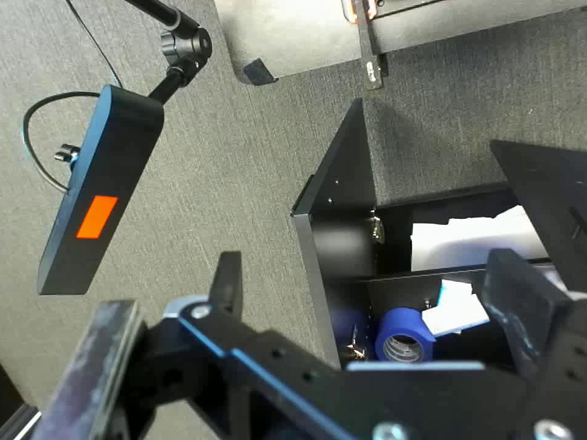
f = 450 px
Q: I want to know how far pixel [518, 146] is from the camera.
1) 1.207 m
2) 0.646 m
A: 1)
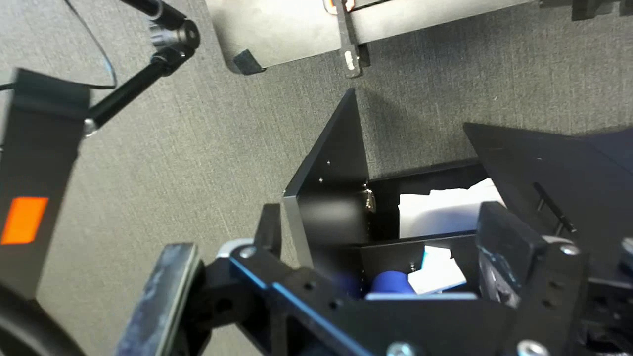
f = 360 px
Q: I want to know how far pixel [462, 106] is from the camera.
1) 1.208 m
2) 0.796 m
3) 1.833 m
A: 1)
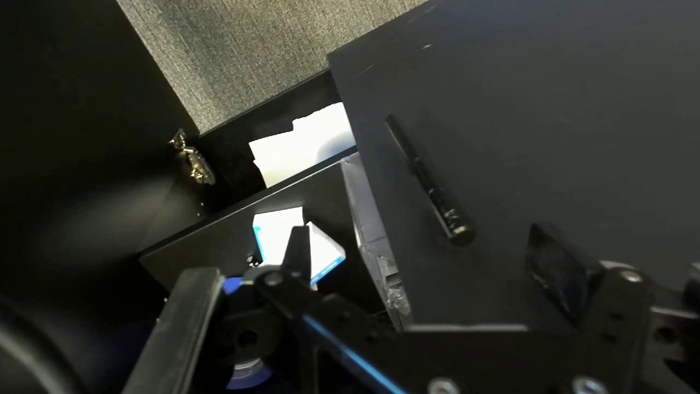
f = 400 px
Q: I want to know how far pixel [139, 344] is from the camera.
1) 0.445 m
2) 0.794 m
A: 1)
